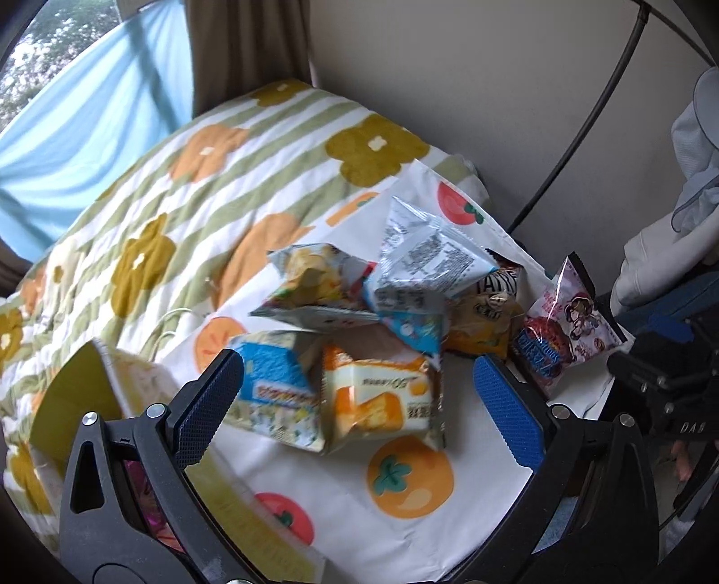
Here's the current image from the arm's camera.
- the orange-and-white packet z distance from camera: 8.3 in.
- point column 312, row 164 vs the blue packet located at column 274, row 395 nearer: The blue packet located at column 274, row 395.
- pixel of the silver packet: column 423, row 265
